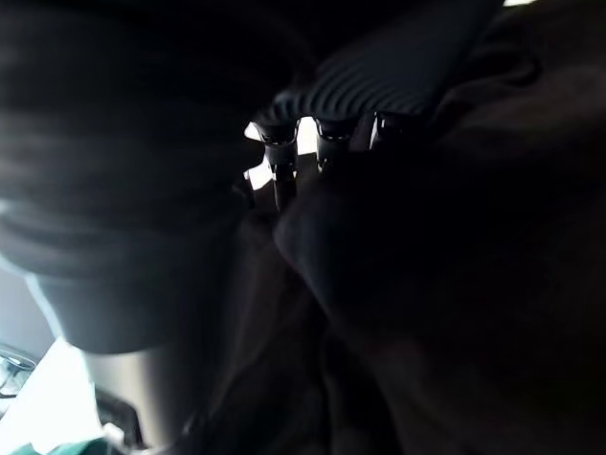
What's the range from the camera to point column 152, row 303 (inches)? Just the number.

2.6

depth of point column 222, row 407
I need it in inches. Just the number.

3.7

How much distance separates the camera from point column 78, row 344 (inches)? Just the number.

2.7

